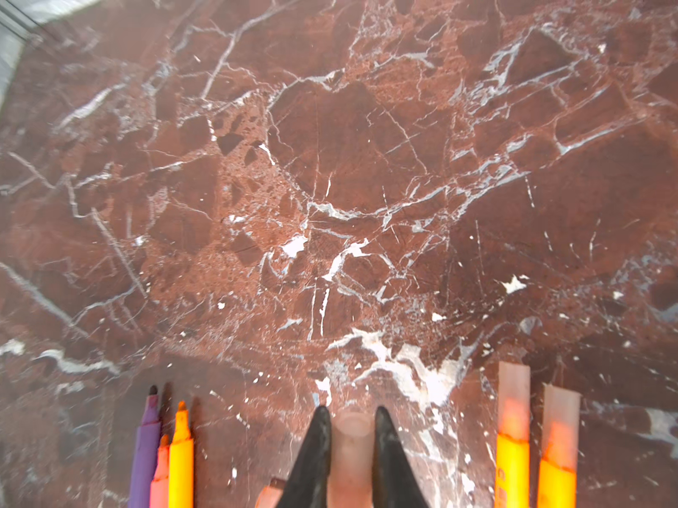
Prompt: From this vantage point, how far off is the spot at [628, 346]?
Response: 15 cm

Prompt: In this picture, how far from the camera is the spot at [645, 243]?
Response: 16 cm

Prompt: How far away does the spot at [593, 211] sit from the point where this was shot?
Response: 17 cm

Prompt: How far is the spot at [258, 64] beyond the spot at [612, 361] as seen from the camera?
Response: 15 cm

